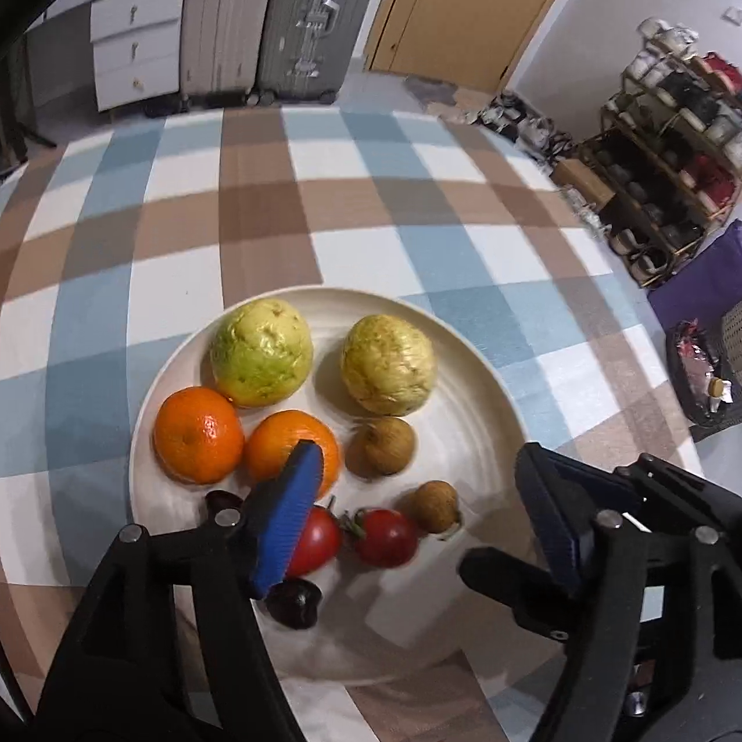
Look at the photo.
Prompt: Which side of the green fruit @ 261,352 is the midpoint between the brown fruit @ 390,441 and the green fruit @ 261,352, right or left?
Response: Right.

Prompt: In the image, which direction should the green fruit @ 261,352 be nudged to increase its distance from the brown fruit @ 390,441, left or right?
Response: Left.

